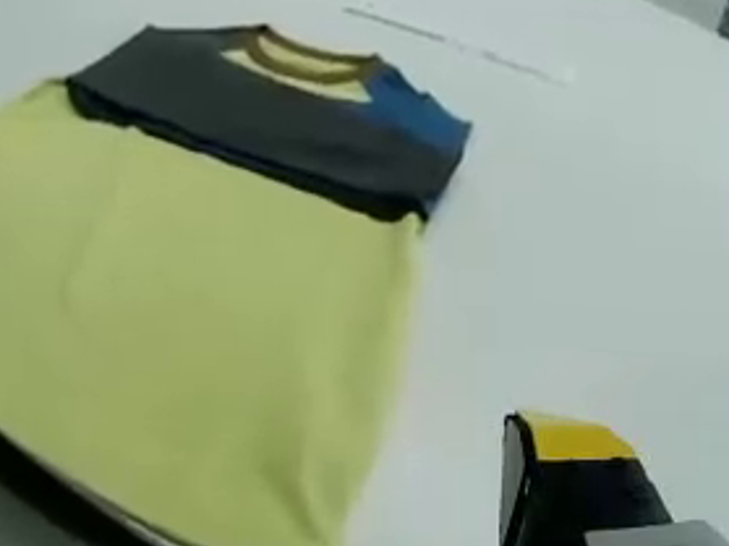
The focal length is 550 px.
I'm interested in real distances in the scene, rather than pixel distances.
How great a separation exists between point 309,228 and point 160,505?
197 mm

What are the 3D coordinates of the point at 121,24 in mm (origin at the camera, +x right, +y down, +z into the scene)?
(-249, -264, 502)

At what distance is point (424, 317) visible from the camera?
0.330m

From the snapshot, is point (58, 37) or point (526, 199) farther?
point (58, 37)

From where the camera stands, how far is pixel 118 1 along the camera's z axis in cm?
54.0

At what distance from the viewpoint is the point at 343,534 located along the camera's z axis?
236 mm

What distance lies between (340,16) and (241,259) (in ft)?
1.288

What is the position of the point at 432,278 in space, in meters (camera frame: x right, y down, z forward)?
(0.043, 0.004, 0.351)

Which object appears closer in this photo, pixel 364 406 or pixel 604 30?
pixel 364 406

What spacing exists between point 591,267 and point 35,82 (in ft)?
1.613

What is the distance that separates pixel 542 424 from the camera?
110mm

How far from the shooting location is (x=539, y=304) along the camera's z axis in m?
0.356

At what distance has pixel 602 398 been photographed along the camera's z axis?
1.034 ft

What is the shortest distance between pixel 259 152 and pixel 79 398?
21.8cm

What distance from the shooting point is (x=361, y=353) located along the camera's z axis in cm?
29.9

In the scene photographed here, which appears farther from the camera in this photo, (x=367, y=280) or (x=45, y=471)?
(x=367, y=280)

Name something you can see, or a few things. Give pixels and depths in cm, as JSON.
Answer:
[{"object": "template", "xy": [142, 299], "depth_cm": 29.0}, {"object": "garment", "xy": [280, 111], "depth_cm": 42.8}]

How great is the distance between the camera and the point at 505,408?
299mm
